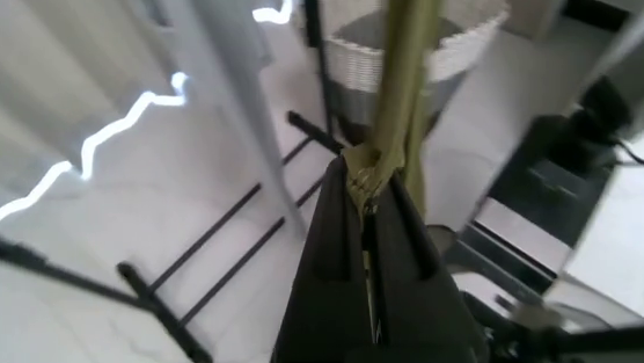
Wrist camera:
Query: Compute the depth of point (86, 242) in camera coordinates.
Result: 117.3 cm
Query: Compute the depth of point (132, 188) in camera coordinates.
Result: 125.5 cm
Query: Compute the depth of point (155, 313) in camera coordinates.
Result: 99.6 cm
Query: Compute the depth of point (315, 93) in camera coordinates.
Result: 139.9 cm
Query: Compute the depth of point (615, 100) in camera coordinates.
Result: 46.3 cm
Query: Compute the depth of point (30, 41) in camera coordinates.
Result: 104.6 cm
